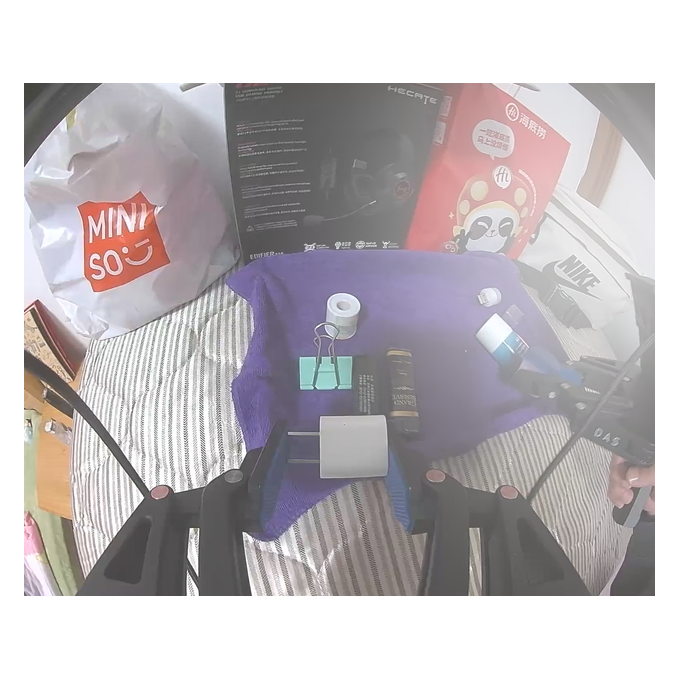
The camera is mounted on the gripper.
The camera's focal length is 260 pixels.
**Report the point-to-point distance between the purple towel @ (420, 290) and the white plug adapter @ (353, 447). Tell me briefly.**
Roughly 23.1 centimeters in a straight line.

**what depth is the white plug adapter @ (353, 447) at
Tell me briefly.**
I'd say 9.5 centimeters.

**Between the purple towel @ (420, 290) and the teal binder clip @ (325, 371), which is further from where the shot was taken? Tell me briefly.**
The purple towel sits farther back.

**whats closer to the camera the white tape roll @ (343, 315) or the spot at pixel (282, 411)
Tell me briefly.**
The spot at pixel (282, 411), by the look of it.

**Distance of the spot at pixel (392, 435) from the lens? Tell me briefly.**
Roughly 9.9 centimeters.

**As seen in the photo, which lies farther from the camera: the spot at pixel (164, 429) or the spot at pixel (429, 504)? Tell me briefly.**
Probably the spot at pixel (164, 429).

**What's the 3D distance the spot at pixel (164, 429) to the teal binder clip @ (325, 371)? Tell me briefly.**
Approximately 14.9 centimeters.

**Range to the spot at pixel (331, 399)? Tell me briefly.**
Close to 19.6 centimeters.

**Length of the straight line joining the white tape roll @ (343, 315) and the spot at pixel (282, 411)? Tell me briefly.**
approx 9.2 centimeters

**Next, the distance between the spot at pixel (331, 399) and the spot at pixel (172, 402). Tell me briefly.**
14.2 centimeters or so.

